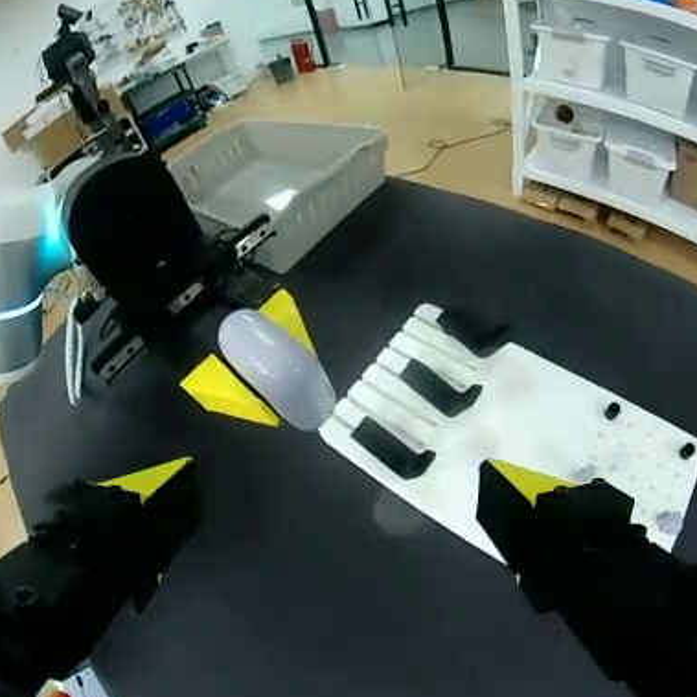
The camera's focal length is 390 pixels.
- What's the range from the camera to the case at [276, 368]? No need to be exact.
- It's 5 in away.
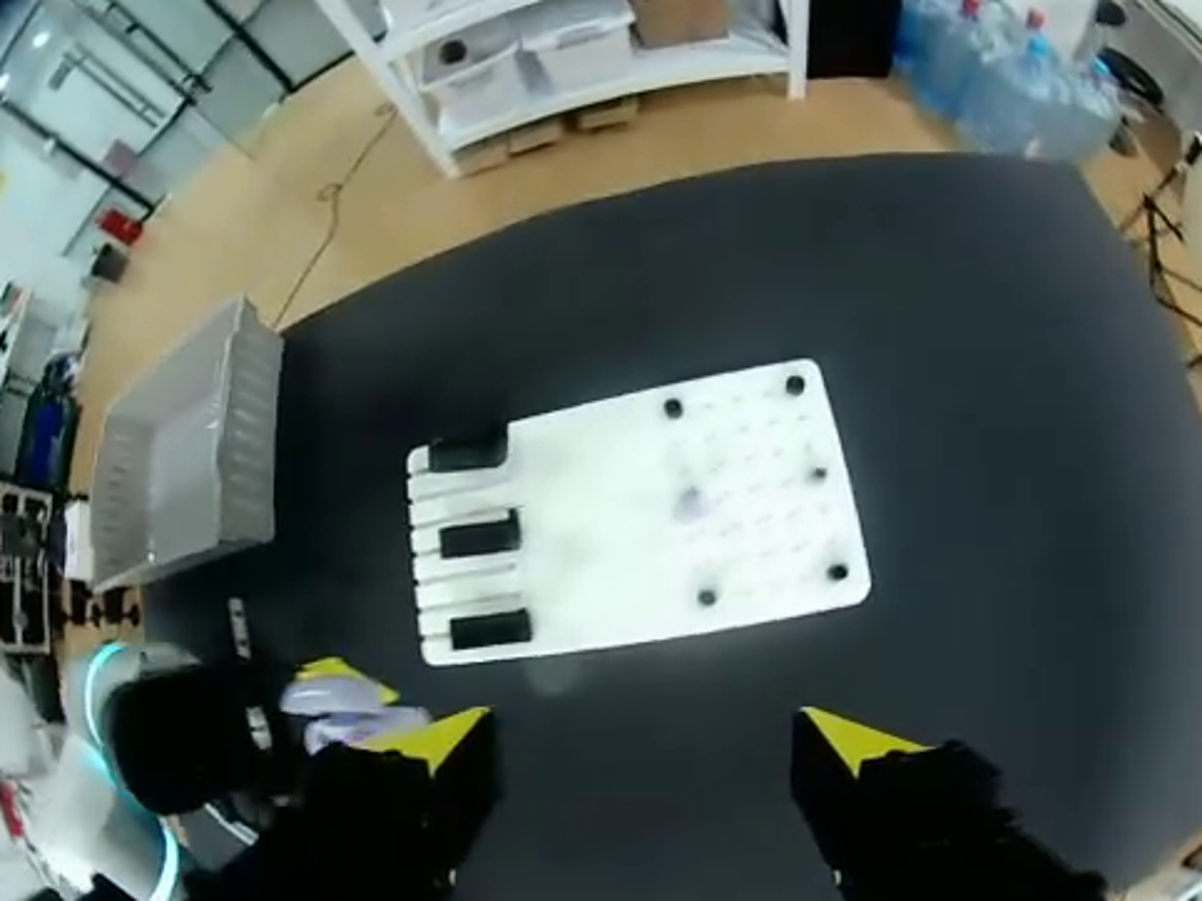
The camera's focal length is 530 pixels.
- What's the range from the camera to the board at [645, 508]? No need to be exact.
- It's 13 in away.
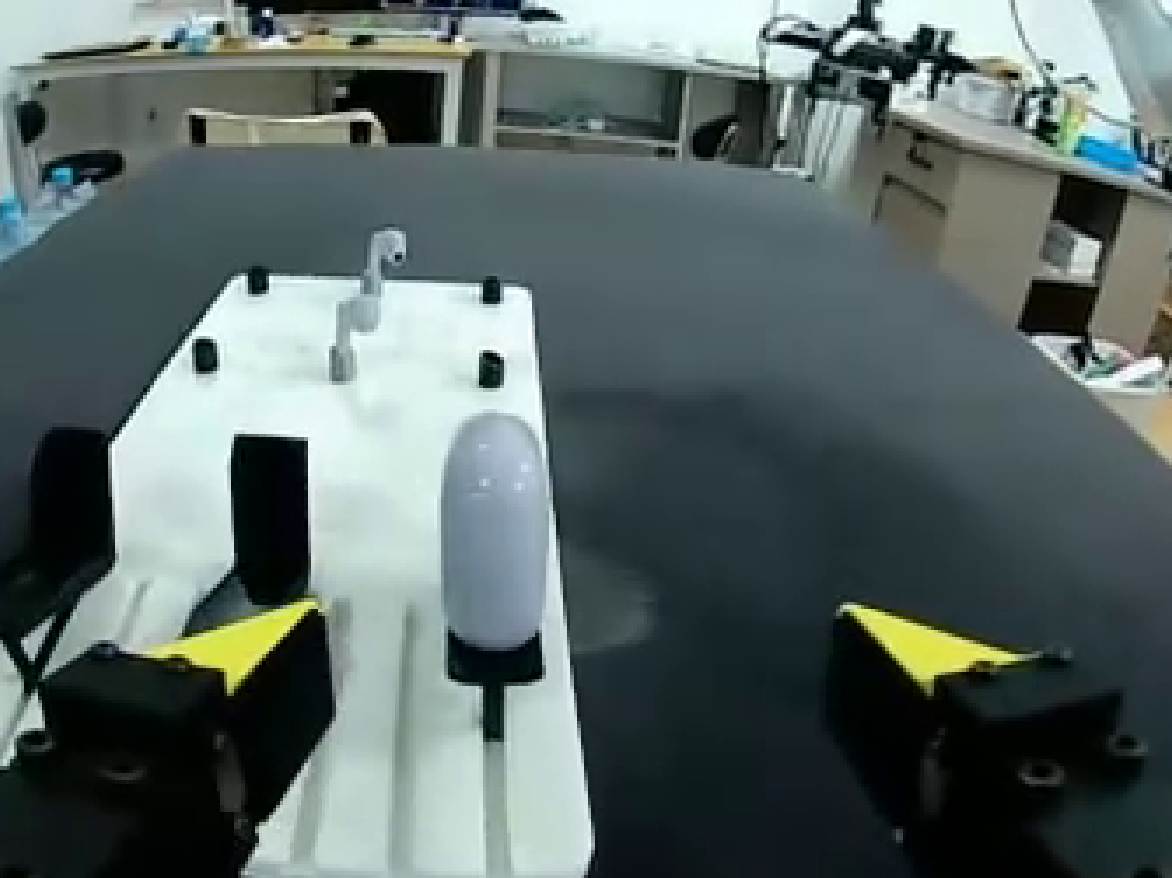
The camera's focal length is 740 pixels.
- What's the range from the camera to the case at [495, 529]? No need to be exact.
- It's 6 in away.
